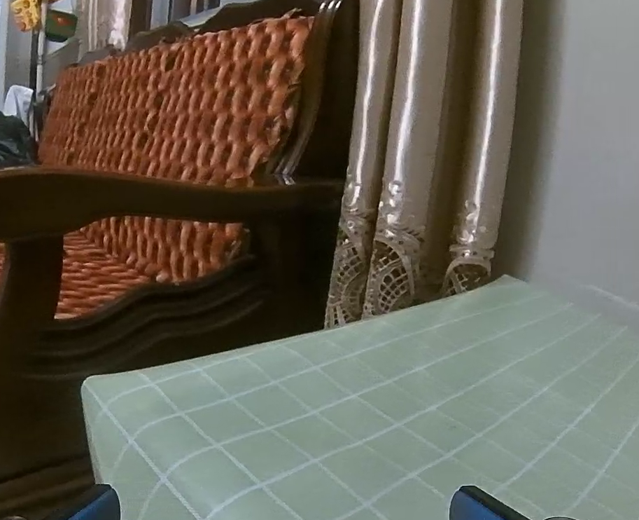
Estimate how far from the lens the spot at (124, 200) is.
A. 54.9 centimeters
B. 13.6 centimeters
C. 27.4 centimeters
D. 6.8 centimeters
A
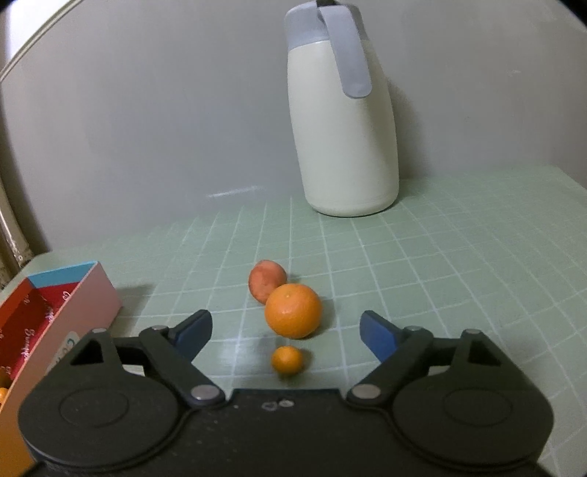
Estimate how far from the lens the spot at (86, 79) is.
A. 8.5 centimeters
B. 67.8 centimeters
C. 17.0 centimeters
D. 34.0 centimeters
D
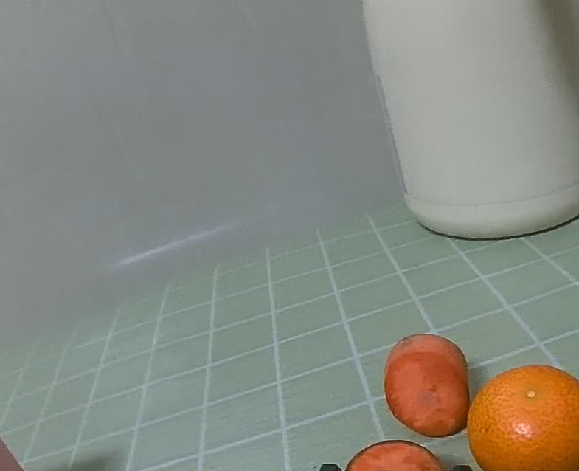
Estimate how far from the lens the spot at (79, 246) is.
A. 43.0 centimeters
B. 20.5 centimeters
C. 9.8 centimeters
A
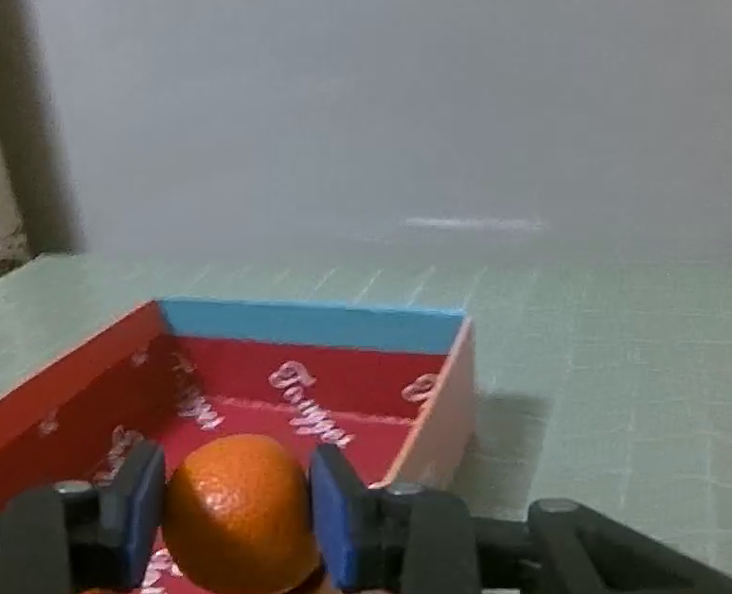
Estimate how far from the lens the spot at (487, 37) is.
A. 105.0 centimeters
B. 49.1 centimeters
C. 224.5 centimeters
B
